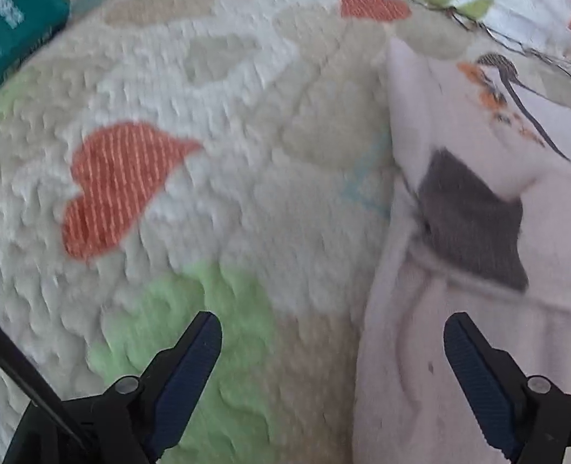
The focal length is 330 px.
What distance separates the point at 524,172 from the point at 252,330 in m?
0.231

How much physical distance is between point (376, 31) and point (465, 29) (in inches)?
5.19

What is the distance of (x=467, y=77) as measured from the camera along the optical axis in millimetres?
255

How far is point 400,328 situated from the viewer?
5.68 inches

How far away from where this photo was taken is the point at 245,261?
154 millimetres

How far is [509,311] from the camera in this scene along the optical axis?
15.3 centimetres

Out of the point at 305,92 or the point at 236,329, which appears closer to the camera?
the point at 236,329

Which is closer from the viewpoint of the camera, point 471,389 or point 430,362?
point 471,389

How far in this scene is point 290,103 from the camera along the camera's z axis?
0.689 ft

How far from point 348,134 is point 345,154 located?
18 millimetres

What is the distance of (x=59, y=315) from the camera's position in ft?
0.428

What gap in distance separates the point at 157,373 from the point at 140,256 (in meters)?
0.083

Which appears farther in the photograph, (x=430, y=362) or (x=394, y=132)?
(x=394, y=132)

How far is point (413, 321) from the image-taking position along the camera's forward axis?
0.147 meters

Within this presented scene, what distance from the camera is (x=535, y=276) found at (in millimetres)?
164

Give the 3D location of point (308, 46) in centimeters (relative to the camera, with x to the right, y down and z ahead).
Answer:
(1.5, -15.2, 24.3)

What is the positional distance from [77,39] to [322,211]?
274 millimetres

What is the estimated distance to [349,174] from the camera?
190 millimetres

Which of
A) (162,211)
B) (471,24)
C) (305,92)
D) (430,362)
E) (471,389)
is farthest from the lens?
(471,24)

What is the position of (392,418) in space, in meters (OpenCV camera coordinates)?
(0.044, 0.082, 0.123)

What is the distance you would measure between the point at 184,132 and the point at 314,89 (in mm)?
97

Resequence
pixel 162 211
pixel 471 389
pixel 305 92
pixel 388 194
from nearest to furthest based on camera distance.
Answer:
pixel 471 389 → pixel 162 211 → pixel 388 194 → pixel 305 92

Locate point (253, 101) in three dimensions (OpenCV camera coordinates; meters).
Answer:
(-0.022, -0.085, 0.205)
